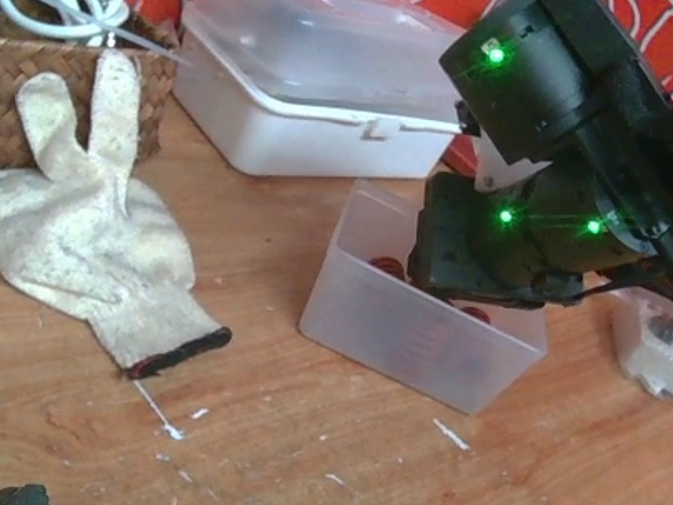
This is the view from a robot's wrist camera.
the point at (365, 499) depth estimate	12.9 in
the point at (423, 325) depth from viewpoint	15.0 in
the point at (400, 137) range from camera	24.2 in
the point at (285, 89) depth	19.7 in
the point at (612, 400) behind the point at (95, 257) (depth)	5.7 in
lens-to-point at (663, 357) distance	21.3 in
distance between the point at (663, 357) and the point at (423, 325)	11.1 in
